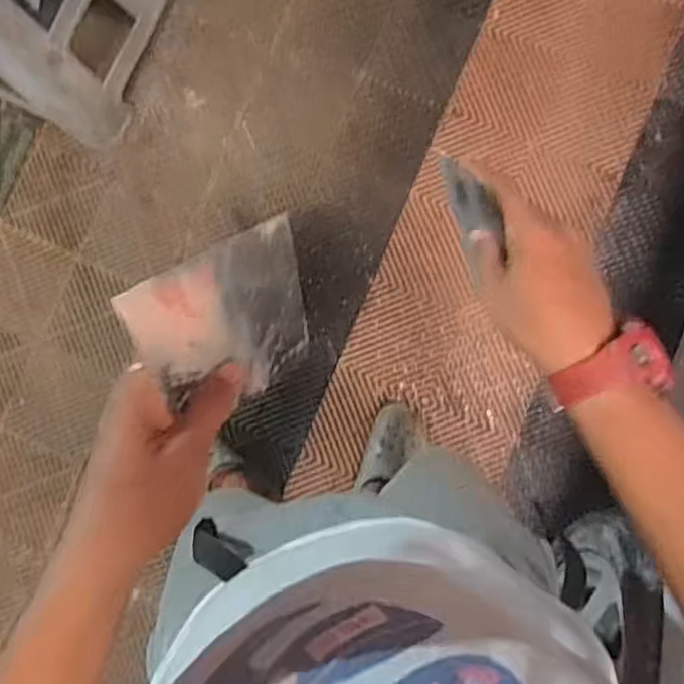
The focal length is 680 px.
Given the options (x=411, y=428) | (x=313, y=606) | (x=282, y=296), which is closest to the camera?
(x=313, y=606)

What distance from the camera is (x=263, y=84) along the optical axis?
1.453 m

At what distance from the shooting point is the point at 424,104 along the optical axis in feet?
4.706

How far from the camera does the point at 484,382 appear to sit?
1.439m

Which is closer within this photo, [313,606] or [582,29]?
[313,606]

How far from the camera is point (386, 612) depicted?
38.8cm

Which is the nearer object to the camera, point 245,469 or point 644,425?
point 644,425

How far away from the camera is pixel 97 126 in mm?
1432

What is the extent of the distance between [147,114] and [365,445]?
85.9 cm

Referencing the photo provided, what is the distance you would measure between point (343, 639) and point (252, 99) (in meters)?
1.304

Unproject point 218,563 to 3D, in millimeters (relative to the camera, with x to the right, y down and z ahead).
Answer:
(-103, 182, 587)

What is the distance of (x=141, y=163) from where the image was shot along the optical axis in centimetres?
146.6

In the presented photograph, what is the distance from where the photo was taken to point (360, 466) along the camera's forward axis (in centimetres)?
144.2

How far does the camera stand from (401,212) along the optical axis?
4.776 feet

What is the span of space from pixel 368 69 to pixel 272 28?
0.762 feet

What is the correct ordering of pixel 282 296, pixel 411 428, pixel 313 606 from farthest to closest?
pixel 411 428
pixel 282 296
pixel 313 606

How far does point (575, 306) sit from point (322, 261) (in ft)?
3.472

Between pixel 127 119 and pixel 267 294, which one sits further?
pixel 127 119

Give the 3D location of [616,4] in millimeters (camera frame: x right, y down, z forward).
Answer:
(598, -739, 1416)

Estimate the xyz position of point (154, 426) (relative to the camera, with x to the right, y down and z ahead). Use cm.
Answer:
(-10.0, 4.4, 36.8)

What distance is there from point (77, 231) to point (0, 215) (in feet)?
0.567

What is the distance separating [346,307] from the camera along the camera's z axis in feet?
4.838

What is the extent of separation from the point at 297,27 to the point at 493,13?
16.93 inches
